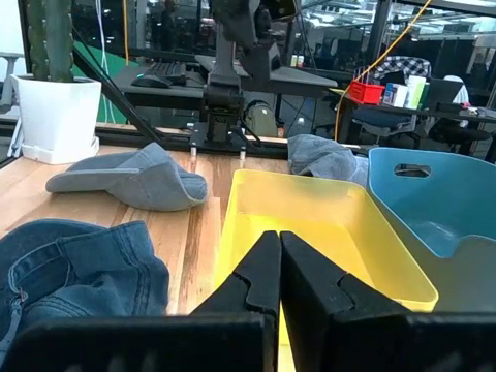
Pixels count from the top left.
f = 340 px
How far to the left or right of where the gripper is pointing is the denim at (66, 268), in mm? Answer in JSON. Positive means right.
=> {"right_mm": -180}
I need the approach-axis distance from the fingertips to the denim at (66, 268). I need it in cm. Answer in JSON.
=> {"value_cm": 16.4}
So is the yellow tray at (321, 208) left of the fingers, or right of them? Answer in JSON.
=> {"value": "right"}
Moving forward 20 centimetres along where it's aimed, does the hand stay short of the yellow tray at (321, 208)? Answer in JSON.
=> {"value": true}
